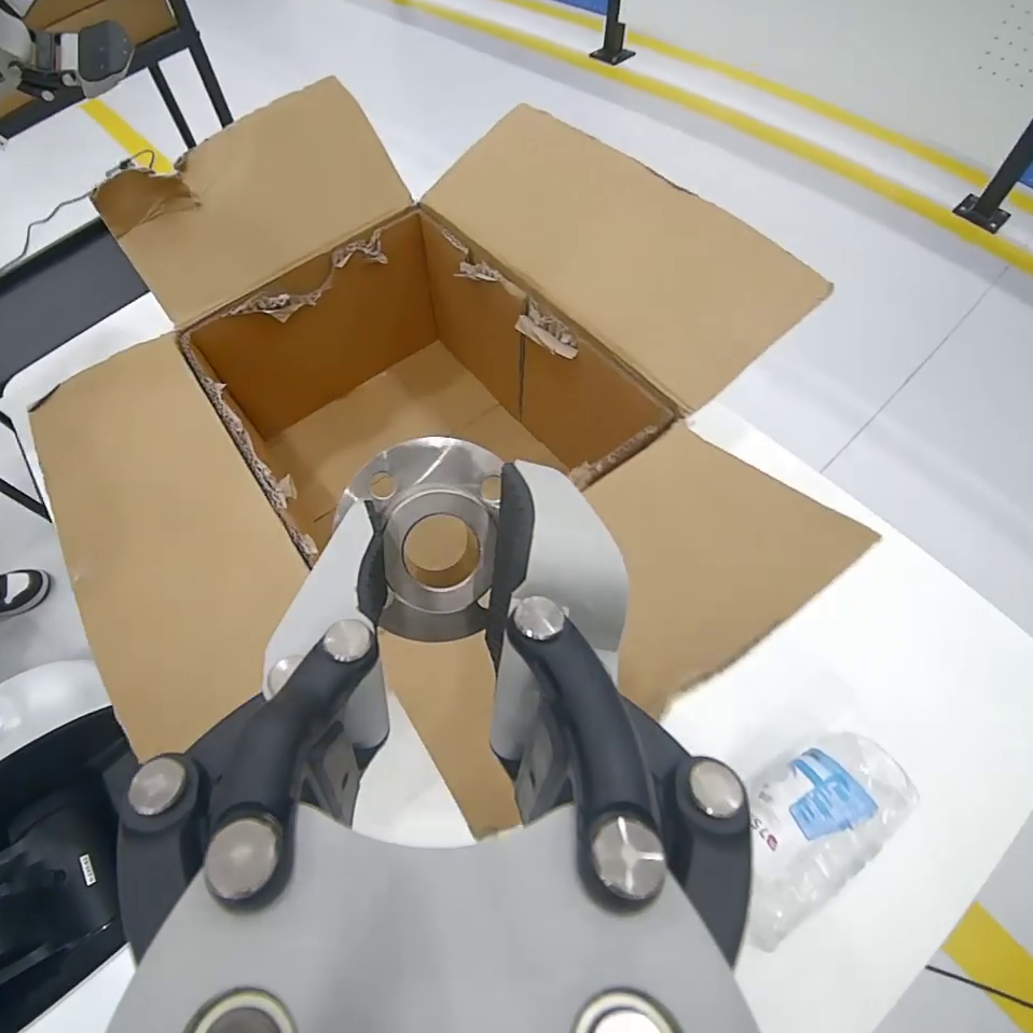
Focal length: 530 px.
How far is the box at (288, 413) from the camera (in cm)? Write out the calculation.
True size ≈ 47.0 cm
Endpoints: (35, 434), (732, 377)
Size in the image = √((732 − 35)² + (434 − 377)²) = 699 px
Distance = focal length × true size / size in the image = 530 × 47.0 / 699 = 35.6 cm
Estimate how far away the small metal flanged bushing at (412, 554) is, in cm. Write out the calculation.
True size ≈ 4.8 cm
Endpoints: (405, 636), (423, 438)
Size in the image = √((423 − 405)² + (636 − 438)²) = 199 px
Distance = focal length × true size / size in the image = 530 × 4.8 / 199 = 12.8 cm
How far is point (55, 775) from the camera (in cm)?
69.6
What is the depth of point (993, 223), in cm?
146.6
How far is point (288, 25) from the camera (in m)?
2.45
